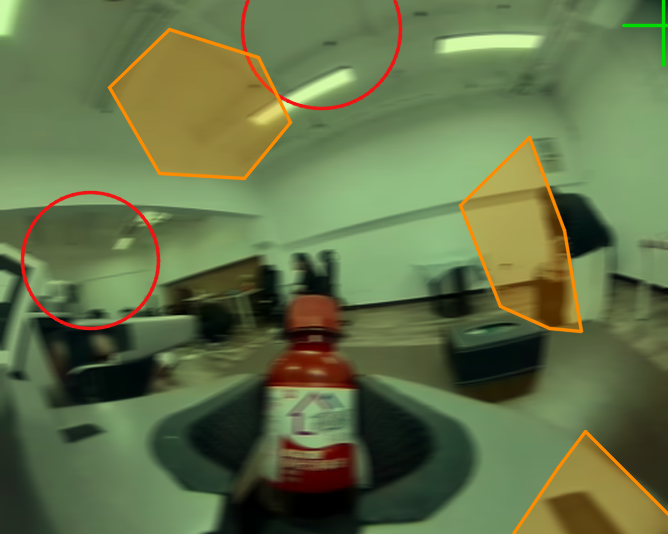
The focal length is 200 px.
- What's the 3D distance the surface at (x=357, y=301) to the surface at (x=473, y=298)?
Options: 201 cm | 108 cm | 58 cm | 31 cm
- 201 cm
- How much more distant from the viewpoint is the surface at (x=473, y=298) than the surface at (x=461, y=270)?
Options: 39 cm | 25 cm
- 39 cm
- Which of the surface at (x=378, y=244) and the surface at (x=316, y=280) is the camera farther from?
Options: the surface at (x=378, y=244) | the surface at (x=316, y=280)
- the surface at (x=378, y=244)
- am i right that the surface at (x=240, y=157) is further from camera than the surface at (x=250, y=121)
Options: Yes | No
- Yes
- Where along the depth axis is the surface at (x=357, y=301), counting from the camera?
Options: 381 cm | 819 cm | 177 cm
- 381 cm
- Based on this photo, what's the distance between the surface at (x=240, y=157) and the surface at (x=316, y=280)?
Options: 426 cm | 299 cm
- 299 cm
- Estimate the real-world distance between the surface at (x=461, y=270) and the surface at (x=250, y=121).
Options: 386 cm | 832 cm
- 386 cm
